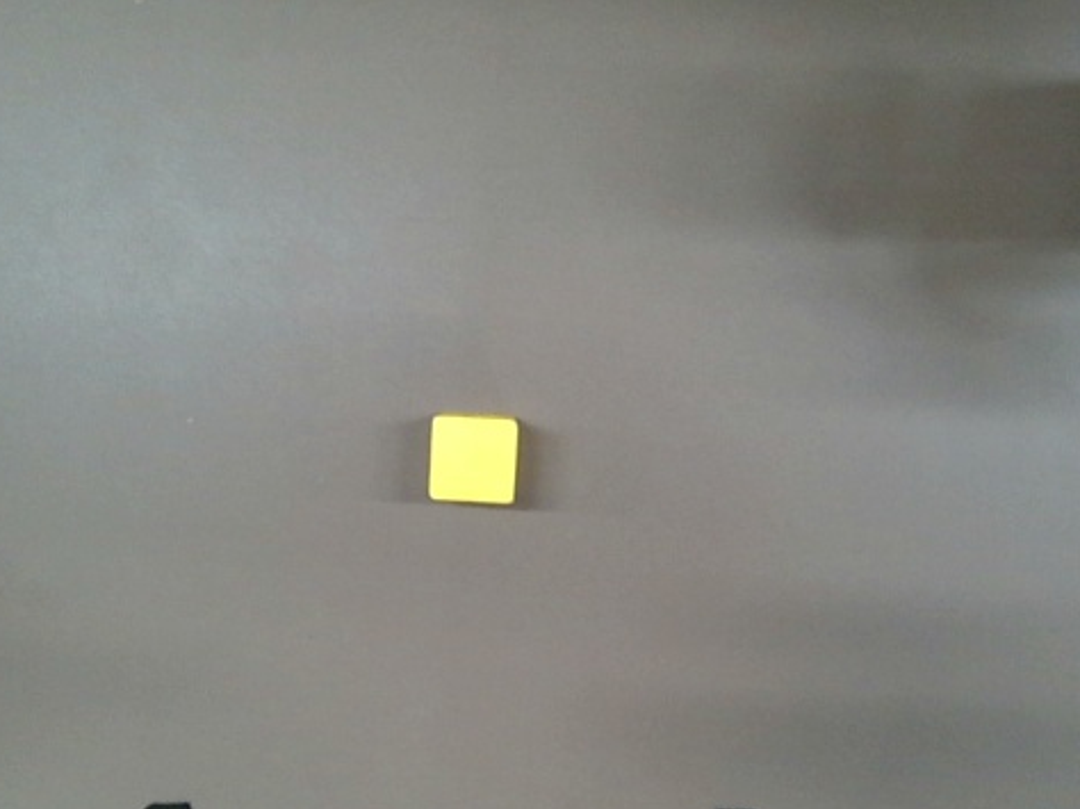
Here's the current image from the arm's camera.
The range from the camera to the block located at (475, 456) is 51.4 centimetres.
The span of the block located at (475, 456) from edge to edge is 5.2 centimetres.
